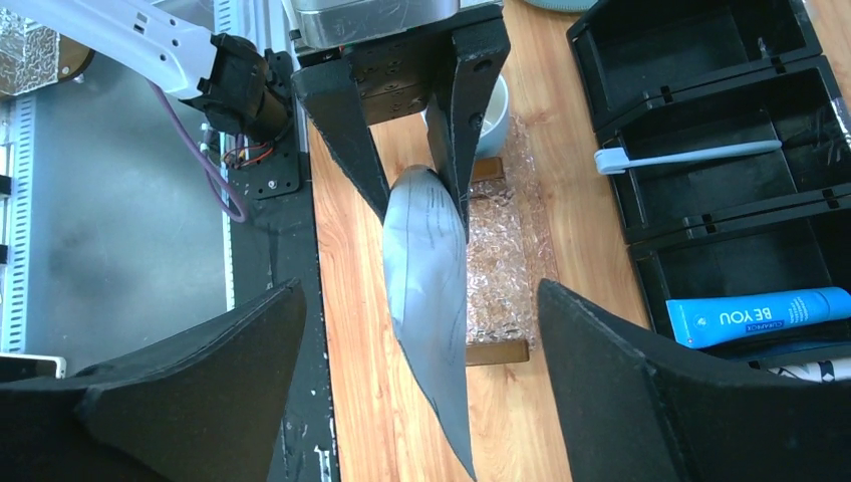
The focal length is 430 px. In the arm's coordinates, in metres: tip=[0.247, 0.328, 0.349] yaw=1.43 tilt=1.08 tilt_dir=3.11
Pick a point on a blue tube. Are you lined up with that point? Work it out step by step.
Blue tube: at (714, 320)
Going straight down, the gripper lands at: (404, 290)
Error right in the picture ≈ 0.210 m
Error up in the picture ≈ -0.010 m
Picture right, in the arm's axes = (cos(yaw), sin(yaw)) = (cos(1.43), sin(1.43)) = (0.140, 0.990)
Picture up, in the arm's axes = (-sin(yaw), cos(yaw)) = (-0.990, 0.140)
Move = error right * picture right + error up * picture up = 0.210 * (0.140, 0.990) + (-0.010) * (-0.990, 0.140) = (0.039, 0.206) m
Goal = tip + move = (0.247, 0.328) + (0.039, 0.206) = (0.286, 0.534) m
Distance to move = sqrt(0.039^2 + 0.206^2) = 0.210 m
Lined up (within 0.02 m)? 0.210 >= 0.02, so no
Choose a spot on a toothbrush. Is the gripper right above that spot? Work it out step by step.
Toothbrush: at (612, 161)
Going straight down, the gripper lands at: (404, 290)
Error right in the picture ≈ 0.135 m
Error up in the picture ≈ 0.139 m
Picture right, in the arm's axes = (cos(yaw), sin(yaw)) = (cos(1.43), sin(1.43)) = (0.140, 0.990)
Picture up, in the arm's axes = (-sin(yaw), cos(yaw)) = (-0.990, 0.140)
Move = error right * picture right + error up * picture up = 0.135 * (0.140, 0.990) + 0.139 * (-0.990, 0.140) = (-0.119, 0.153) m
Goal = tip + move = (0.247, 0.328) + (-0.119, 0.153) = (0.128, 0.481) m
Distance to move = sqrt((-0.119)^2 + 0.153^2) = 0.194 m
Lined up (within 0.02 m)? 0.194 >= 0.02, so no
